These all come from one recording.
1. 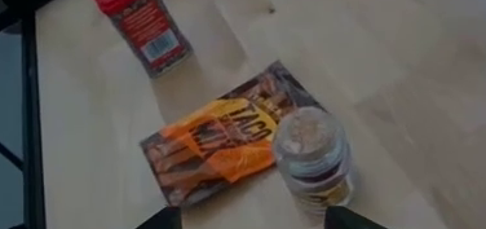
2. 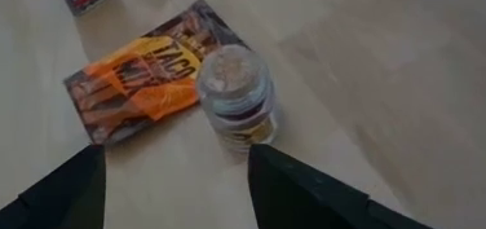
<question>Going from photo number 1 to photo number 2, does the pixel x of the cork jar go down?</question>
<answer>Yes</answer>
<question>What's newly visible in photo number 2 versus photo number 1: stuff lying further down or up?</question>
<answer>Down</answer>
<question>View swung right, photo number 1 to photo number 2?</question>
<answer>Yes</answer>
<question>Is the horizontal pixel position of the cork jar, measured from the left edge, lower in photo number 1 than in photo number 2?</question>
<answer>No</answer>
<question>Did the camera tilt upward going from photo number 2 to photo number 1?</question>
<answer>Yes</answer>
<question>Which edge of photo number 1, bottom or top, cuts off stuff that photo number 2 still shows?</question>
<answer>Bottom</answer>
